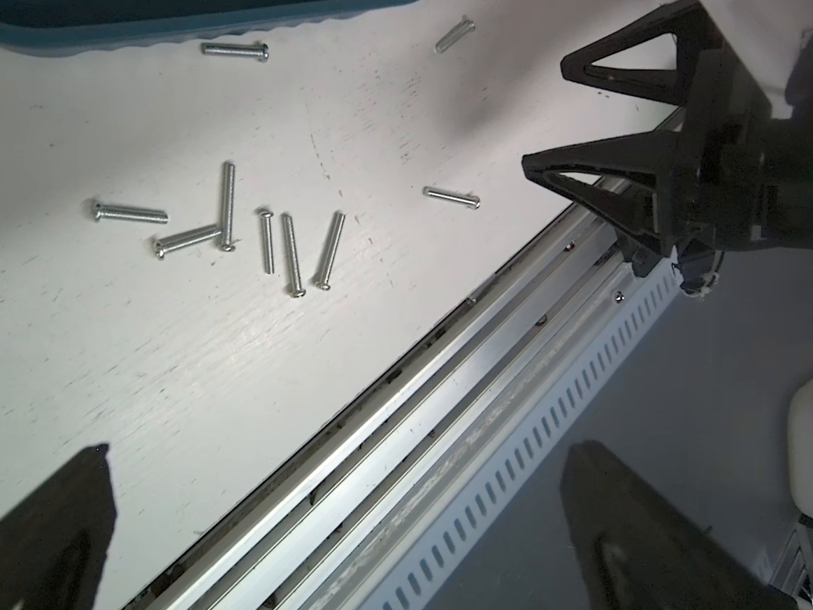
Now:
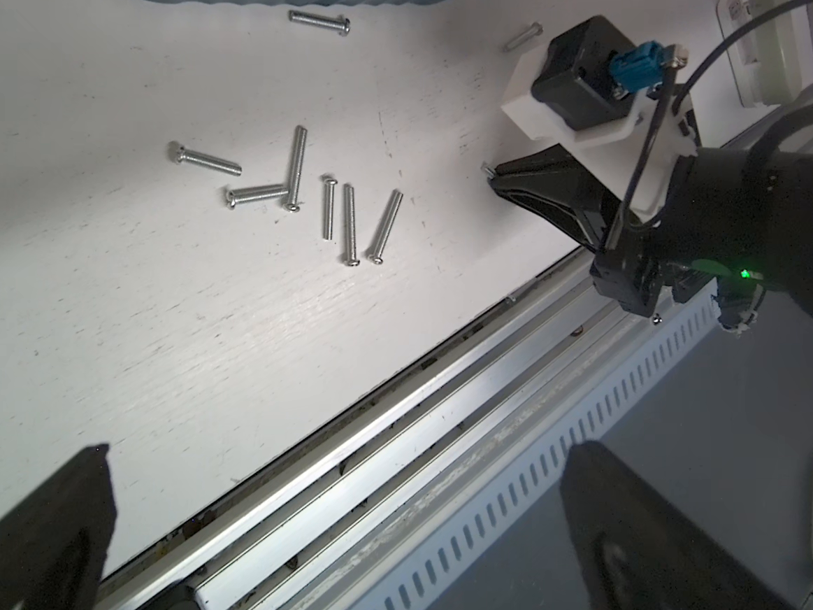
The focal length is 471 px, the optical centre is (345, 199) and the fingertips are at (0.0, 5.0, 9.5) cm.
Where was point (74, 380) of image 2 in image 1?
[9, 463]
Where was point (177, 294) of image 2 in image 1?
[113, 356]
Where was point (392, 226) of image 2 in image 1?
[337, 249]
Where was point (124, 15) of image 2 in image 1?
[17, 74]
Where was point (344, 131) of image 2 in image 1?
[275, 159]
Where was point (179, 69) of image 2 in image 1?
[86, 122]
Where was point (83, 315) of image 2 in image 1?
[11, 395]
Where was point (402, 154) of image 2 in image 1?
[340, 174]
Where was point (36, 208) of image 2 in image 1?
out of view
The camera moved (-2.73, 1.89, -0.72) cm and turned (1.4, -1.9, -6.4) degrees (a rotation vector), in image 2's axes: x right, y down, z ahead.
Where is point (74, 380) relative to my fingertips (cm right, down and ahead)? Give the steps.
In image 1: (9, 463)
Lens distortion: small
Corrected for the turn = (9, 463) rotated by (-1.4, 1.9, 6.4) degrees = (1, 434)
Disparity in x = 1 − 74 = -73 px
Pixels from centre = 1 − 345 = -344 px
Depth = (focal length × move right − pixels from centre × move ahead) ÷ disparity = (471 × (-2.73) − (-344) × (-0.72)) ÷ (-73) = (-1285.83 − 247.68) ÷ (-73) = -1533.51 ÷ (-73) = 21.0 cm
Right of the camera ≈ -12.1 cm
Down from the camera ≈ 7.6 cm
From the fingertips = (right, down, depth) − fingertips = (-12.1, 7.6, 21.0) − (0.0, 5.0, 9.5) = (-12.1, 2.6, 11.5) cm
Is that point where the fingertips would close? no
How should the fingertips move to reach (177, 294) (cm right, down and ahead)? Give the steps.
In image 1: (113, 356)
Lens distortion: small
Corrected for the turn = (113, 356) rotated by (-1.4, 1.9, 6.4) degrees = (114, 340)
Disparity in x = 114 − 177 = -63 px
Pixels from centre = 114 − 345 = -231 px
Depth = (focal length × move right − pixels from centre × move ahead) ÷ disparity = (471 × (-2.73) − (-231) × (-0.72)) ÷ (-63) = (-1285.83 − 166.32) ÷ (-63) = -1452.15 ÷ (-63) = 23.1 cm
Right of the camera ≈ -8.3 cm
Down from the camera ≈ 4.4 cm
From the fingertips = (right, down, depth) − fingertips = (-8.3, 4.4, 23.1) − (0.0, 5.0, 9.5) = (-8.3, -0.6, 13.6) cm
Is that point where the fingertips would close? no
